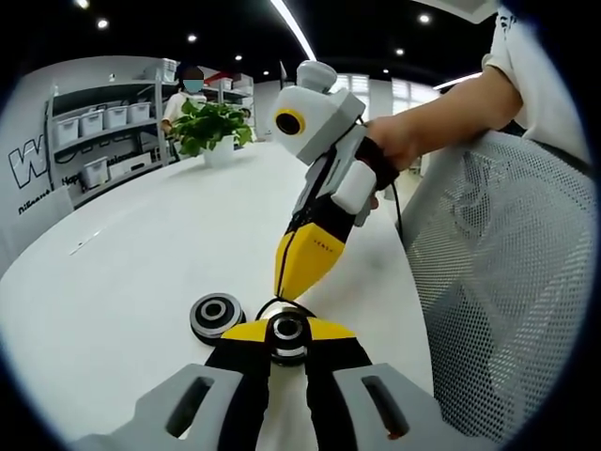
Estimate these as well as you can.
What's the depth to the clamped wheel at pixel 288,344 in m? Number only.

0.114

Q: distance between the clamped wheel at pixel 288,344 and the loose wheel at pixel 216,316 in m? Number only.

0.055

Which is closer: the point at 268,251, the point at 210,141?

point at 268,251

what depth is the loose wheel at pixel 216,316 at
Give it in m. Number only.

0.125

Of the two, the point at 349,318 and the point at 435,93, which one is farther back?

point at 435,93

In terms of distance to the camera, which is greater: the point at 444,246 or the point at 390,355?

point at 444,246

